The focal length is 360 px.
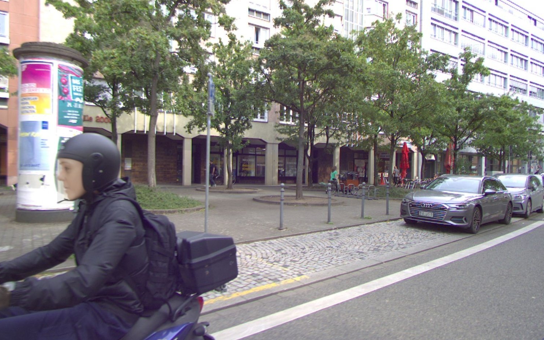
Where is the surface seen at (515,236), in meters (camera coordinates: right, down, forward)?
(5.91, 1.55, 9.12)

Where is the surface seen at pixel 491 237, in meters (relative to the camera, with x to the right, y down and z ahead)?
(5.17, 1.54, 8.84)

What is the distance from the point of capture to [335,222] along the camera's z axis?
976 cm

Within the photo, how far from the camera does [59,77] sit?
8.44 m

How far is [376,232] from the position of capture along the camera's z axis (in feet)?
29.5

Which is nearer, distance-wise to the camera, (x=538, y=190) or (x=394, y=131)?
(x=538, y=190)

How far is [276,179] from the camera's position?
92.7 ft

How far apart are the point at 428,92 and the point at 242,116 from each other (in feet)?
32.7

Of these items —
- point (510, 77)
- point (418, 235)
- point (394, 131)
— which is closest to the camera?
point (418, 235)

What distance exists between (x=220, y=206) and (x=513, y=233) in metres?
8.57

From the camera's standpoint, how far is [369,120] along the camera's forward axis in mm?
22687

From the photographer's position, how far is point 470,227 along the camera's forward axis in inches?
375

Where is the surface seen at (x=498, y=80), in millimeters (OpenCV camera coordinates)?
(28738, -10979, 47573)

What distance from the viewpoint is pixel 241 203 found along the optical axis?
13741mm

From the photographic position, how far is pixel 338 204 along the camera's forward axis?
1467 cm

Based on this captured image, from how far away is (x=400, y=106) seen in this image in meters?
18.6

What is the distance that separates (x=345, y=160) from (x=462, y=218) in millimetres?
26810

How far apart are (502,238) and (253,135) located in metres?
19.8

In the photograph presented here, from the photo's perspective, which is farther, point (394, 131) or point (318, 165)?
point (318, 165)

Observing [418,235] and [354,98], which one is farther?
[354,98]

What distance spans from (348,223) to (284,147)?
22268 mm

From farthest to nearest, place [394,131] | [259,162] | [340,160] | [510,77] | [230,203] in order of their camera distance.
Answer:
[510,77] → [259,162] → [340,160] → [394,131] → [230,203]

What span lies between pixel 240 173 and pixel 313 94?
15.5 metres
